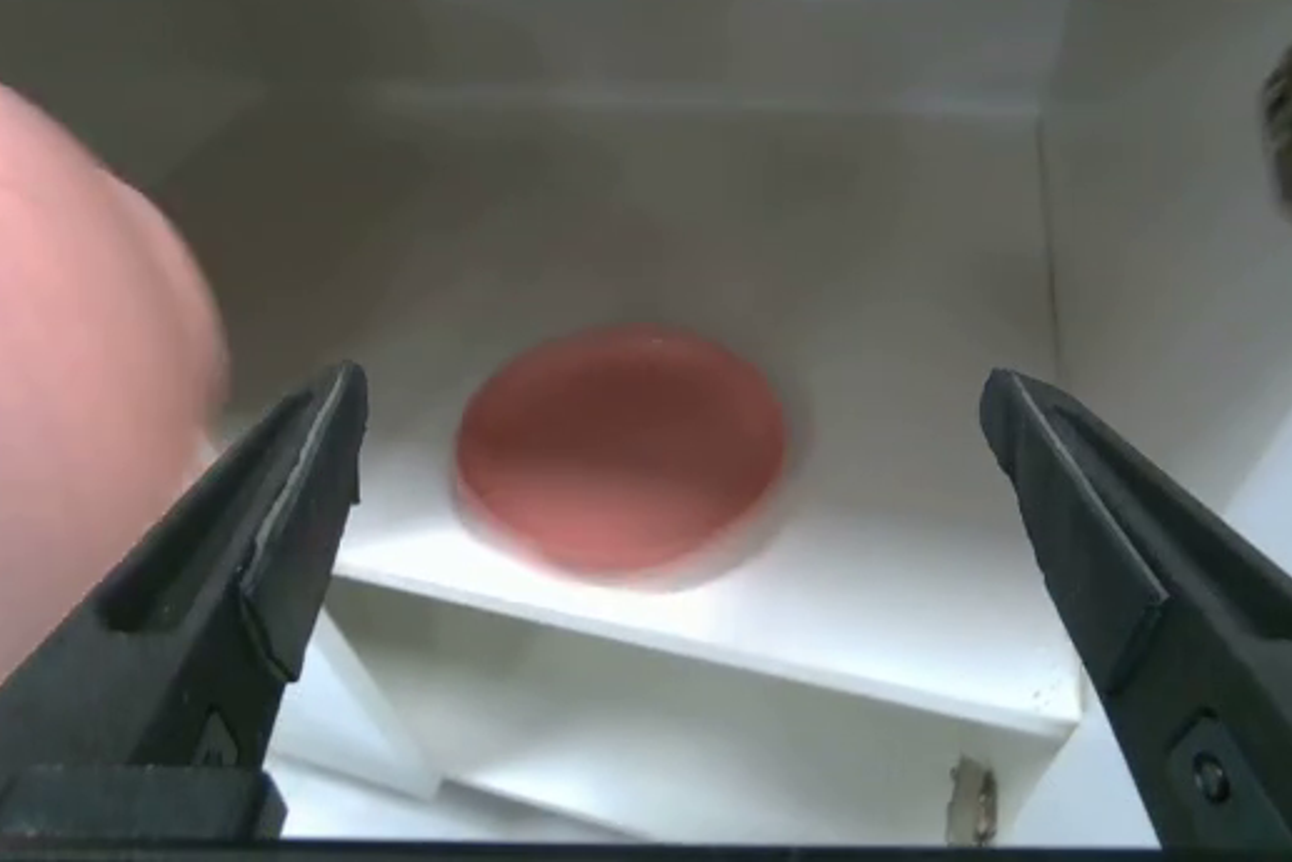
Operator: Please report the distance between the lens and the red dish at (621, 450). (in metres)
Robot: Roughly 0.447 m.
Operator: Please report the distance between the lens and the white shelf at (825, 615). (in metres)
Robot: Roughly 0.389 m.
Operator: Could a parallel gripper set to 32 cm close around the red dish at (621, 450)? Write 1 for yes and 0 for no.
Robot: 1
